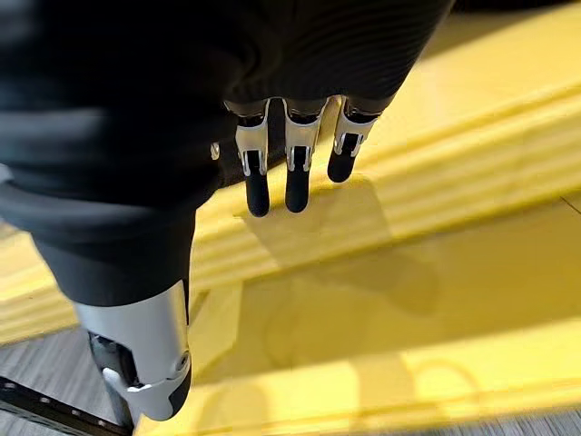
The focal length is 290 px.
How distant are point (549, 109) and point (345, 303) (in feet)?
1.277

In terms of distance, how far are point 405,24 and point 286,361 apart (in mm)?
454

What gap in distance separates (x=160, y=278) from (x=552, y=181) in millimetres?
154

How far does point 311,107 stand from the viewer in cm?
12.0

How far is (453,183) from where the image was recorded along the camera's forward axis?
125mm

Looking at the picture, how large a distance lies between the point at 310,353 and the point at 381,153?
1.223 feet

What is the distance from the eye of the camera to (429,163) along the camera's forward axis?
0.400 feet

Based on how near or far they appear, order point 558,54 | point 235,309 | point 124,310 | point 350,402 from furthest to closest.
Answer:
point 235,309, point 350,402, point 558,54, point 124,310

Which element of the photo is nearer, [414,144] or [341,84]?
[341,84]

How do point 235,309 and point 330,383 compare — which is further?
point 235,309

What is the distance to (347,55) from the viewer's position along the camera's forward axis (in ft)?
0.227

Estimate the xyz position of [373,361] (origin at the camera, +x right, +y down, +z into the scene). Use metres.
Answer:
(0.129, 0.174, 0.386)

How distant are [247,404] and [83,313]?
0.433 meters

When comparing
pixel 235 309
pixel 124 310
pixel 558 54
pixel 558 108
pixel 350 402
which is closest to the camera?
pixel 124 310

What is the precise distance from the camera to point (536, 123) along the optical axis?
0.109 meters

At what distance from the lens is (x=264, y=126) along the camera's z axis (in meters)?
0.131

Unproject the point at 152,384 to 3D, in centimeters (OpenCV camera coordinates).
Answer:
(-3.5, 4.2, 8.0)

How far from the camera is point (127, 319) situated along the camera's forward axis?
0.067 meters

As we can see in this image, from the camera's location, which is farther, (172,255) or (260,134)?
(260,134)

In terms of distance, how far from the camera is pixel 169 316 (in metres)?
0.072

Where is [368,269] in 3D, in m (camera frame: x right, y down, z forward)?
(0.155, 0.063, 0.487)

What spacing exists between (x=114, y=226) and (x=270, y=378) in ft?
1.464

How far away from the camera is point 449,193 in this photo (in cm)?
12.8
